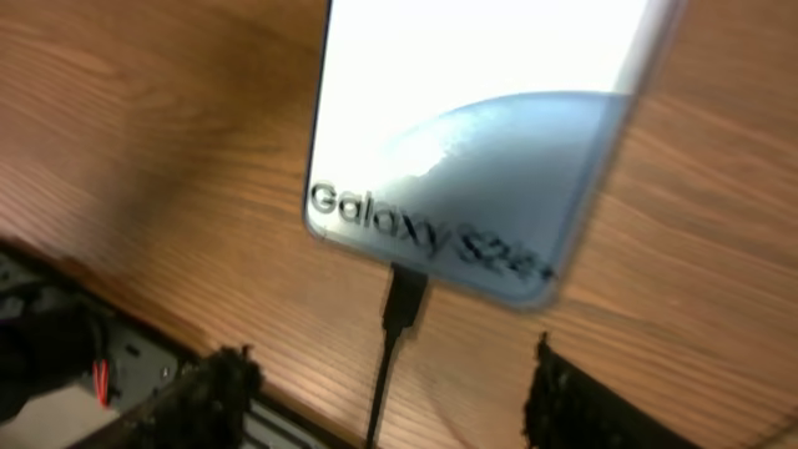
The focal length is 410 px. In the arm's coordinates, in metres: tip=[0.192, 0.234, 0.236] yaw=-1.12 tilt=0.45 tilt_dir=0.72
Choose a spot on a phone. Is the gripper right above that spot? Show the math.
Phone: at (478, 89)
Spot straight below the gripper: (409, 333)
Gap right in the image ≈ 0.018 m
Gap up in the image ≈ 0.066 m
Image right, in the arm's axes = (cos(yaw), sin(yaw)) = (cos(-1.12), sin(-1.12)) = (0.436, -0.900)
Image up, in the arm's axes = (-sin(yaw), cos(yaw)) = (0.900, 0.436)
Move = gap right * image right + gap up * image up = 0.018 * (0.436, -0.900) + 0.066 * (0.900, 0.436) = (0.067, 0.013) m
Target = tip + move = (0.192, 0.234) + (0.067, 0.013) = (0.259, 0.247) m
Distance to move = sqrt(0.067^2 + 0.013^2) = 0.068 m
Lined up (within 0.02 m)? 0.068 >= 0.02, so no
